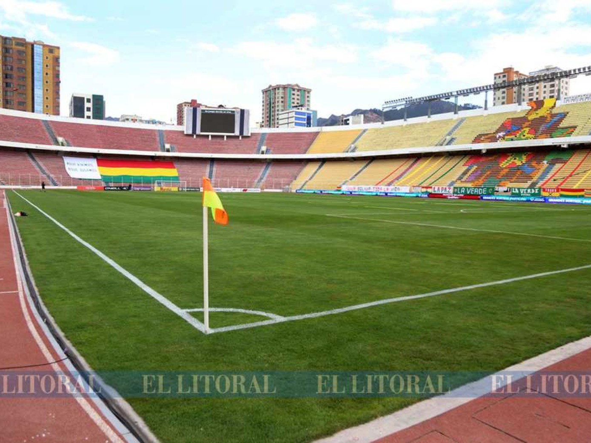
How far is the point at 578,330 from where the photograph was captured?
5.53 metres

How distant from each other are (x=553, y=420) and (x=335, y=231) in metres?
12.6

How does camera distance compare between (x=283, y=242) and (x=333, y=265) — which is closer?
(x=333, y=265)

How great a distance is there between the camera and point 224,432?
10.4 feet

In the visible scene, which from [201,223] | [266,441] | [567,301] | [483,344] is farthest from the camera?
[201,223]

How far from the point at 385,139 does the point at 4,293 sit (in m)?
71.7

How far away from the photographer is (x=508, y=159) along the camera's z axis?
56.8 metres

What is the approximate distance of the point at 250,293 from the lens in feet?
23.3

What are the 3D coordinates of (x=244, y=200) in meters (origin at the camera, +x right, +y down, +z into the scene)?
(-4.95, -2.08, 41.81)

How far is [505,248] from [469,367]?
31.2ft

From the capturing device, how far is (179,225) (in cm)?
1772

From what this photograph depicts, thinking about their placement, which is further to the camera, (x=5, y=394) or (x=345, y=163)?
(x=345, y=163)

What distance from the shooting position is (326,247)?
12172 millimetres

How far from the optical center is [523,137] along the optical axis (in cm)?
5544

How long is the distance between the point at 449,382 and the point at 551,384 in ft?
3.11

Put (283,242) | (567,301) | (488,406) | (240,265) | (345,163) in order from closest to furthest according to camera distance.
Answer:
(488,406), (567,301), (240,265), (283,242), (345,163)

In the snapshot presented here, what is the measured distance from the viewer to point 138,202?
33.7 m

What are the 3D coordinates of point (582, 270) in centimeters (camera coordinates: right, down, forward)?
(640, 110, 963)

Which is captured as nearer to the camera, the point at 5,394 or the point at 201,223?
the point at 5,394

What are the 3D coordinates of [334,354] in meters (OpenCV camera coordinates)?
(0.42, 1.44, 4.67)

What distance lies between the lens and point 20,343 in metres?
4.94

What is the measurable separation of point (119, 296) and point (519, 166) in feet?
187

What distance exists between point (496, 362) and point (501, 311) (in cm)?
209
